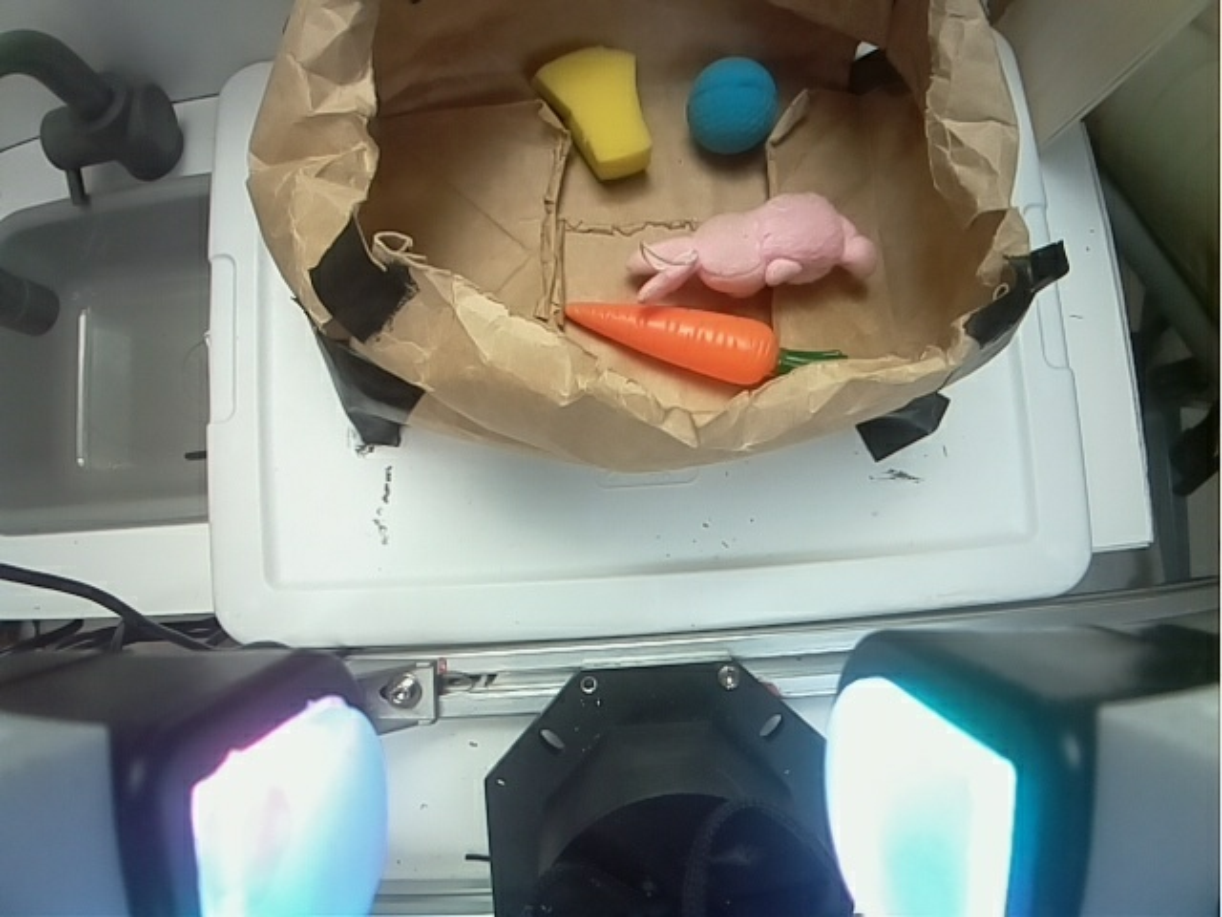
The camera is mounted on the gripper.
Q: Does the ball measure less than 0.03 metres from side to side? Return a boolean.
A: false
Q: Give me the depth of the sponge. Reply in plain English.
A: The sponge sits about 0.278 metres away.
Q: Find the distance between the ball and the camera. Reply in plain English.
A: I'd say 0.271 metres.
